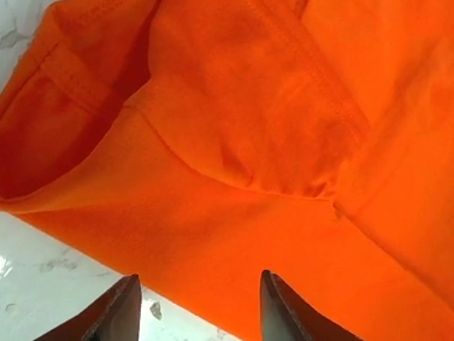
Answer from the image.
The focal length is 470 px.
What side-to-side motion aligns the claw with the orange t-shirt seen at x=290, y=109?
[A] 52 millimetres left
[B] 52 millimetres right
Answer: B
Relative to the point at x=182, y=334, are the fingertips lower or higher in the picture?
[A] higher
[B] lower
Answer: A
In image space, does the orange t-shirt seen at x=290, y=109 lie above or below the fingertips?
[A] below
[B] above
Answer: B
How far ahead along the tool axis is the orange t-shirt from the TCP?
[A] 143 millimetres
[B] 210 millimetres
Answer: A
